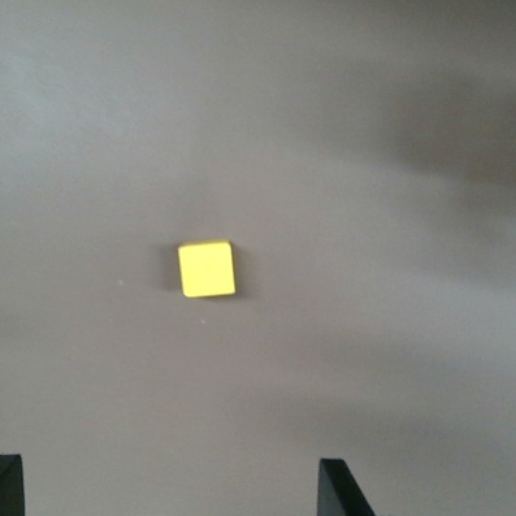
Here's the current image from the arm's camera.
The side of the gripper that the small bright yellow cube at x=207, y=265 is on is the right.
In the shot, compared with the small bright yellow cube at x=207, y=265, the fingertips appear lower.
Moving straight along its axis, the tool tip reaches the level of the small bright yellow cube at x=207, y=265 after 33cm.
